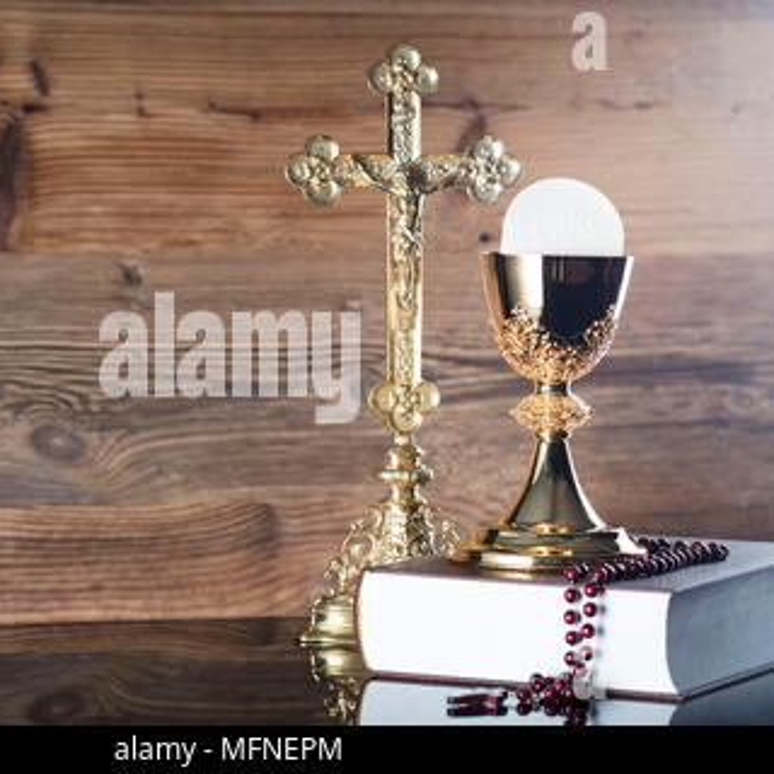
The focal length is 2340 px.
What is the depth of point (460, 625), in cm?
143.3
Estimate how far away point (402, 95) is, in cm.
168.4
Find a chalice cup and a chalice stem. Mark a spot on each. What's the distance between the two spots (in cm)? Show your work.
Chalice cup: at (552, 356), depth ≈ 151.5 cm
Chalice stem: at (552, 468), depth ≈ 152.2 cm
Gap in the image plane ≈ 7.2 cm
Depth gap = 152.2 − 151.5 = 0.7 cm
Distance = √(gap in the image plane² + depth gap²) = √(7.2² + 0.7²) = 7.2 cm
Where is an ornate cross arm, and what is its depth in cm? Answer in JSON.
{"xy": [395, 177], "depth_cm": 167.9}
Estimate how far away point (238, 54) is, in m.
1.930
